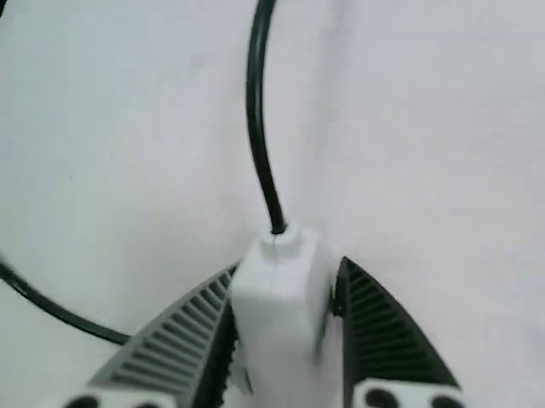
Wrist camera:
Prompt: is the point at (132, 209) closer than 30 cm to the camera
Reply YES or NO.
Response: YES

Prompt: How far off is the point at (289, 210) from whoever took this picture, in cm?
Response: 13.6

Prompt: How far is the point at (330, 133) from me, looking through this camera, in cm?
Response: 13.0

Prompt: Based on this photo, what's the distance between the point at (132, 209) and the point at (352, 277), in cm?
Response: 9.4

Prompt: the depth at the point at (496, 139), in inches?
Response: 4.5

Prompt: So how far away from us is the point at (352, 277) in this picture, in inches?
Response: 4.5

